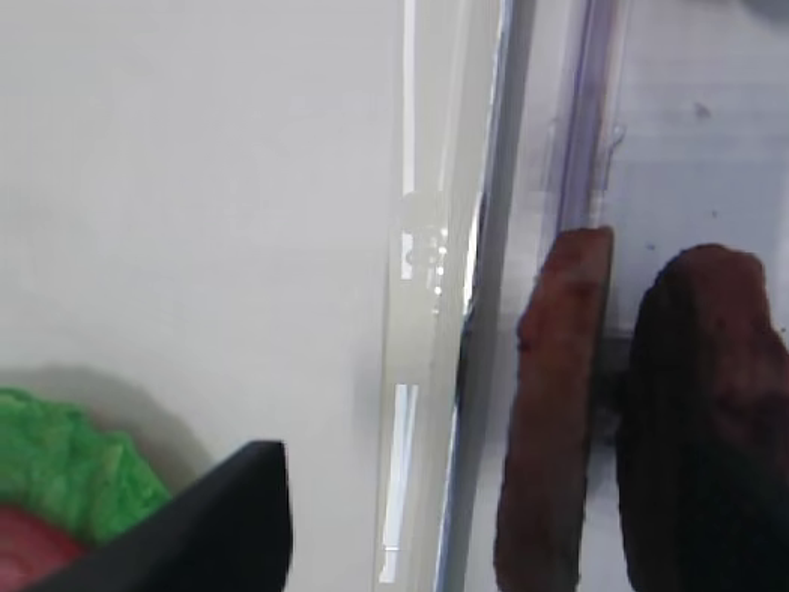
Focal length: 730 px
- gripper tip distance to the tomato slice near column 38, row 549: 142 mm.
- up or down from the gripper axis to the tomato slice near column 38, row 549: Down.
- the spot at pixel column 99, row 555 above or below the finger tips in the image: Below.
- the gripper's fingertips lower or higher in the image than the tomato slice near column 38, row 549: Higher.
